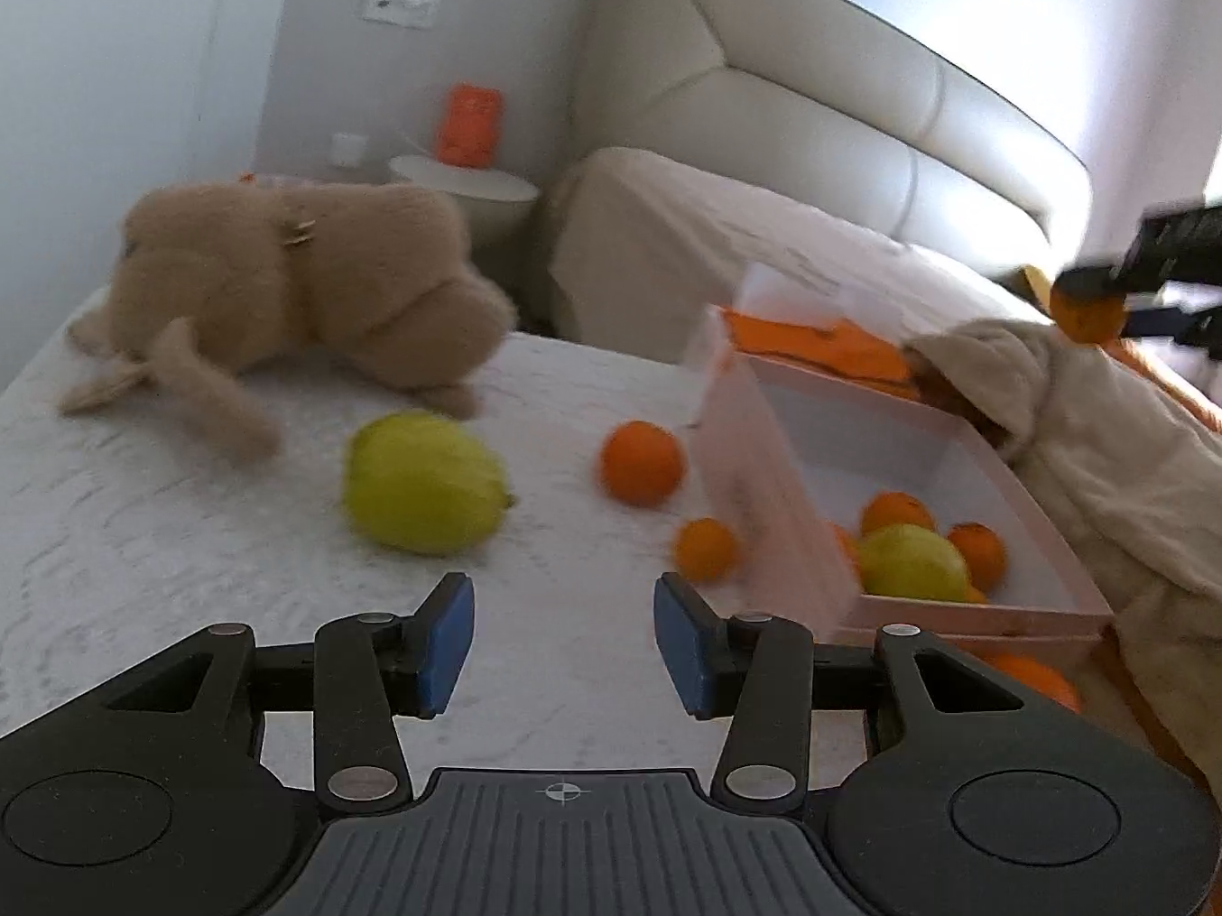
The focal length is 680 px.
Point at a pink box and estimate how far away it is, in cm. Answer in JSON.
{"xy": [999, 476], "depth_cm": 37.1}
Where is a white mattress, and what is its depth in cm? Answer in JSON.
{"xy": [61, 550], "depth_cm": 20.6}
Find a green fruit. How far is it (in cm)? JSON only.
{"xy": [425, 481], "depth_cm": 25.0}
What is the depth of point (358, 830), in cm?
5.4
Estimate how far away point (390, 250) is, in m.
0.308
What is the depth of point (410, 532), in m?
0.255
